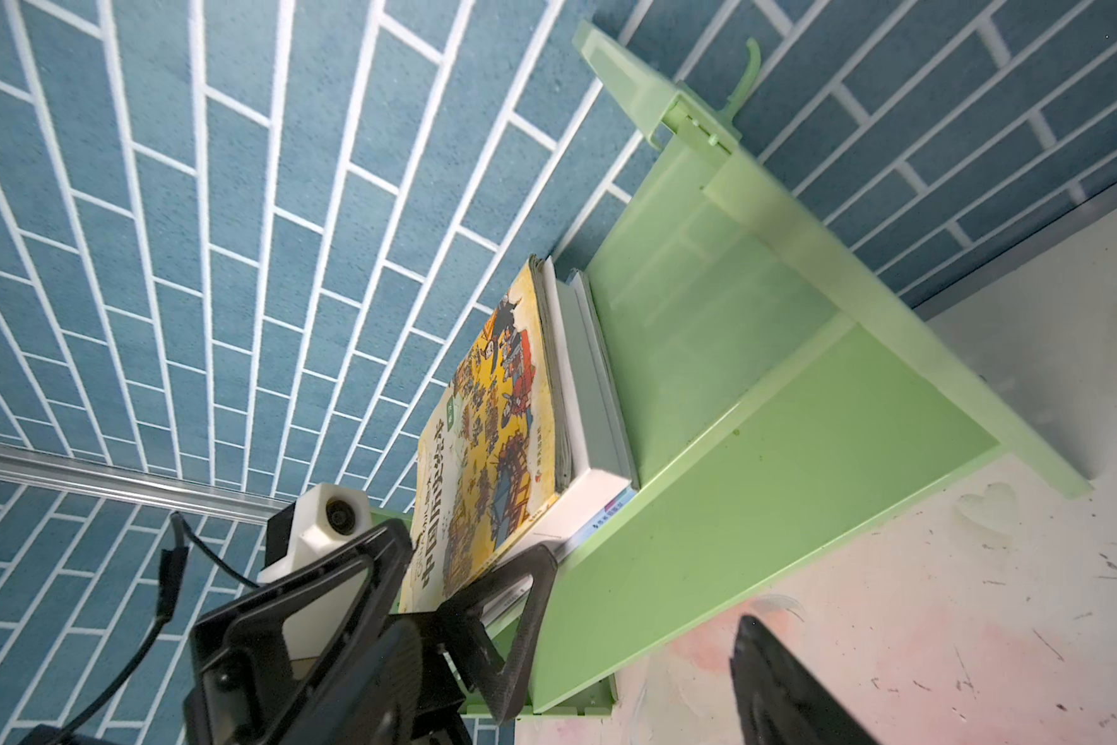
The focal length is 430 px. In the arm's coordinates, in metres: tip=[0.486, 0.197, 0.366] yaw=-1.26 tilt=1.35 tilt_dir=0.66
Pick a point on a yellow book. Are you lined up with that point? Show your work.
Yellow book: pixel (482, 420)
Where the gripper would land if lowered vertically: (1089, 724)
Error right in the image ≈ -0.147 m
Error up in the image ≈ 0.155 m
Image right, in the arm's axes = (cos(yaw), sin(yaw)) = (cos(-1.26), sin(-1.26)) = (0.306, -0.952)
Image up, in the arm's axes = (-sin(yaw), cos(yaw)) = (0.952, 0.306)
Move = error right · image right + error up · image up = -0.147 · (0.306, -0.952) + 0.155 · (0.952, 0.306) = (0.103, 0.187) m
Goal = tip + move = (0.486, 0.197) + (0.103, 0.187) = (0.589, 0.384) m
Length of the move = √(0.103² + 0.187²) = 0.213 m
Lined up (within 0.02 m)? 0.213 ≥ 0.02, so no
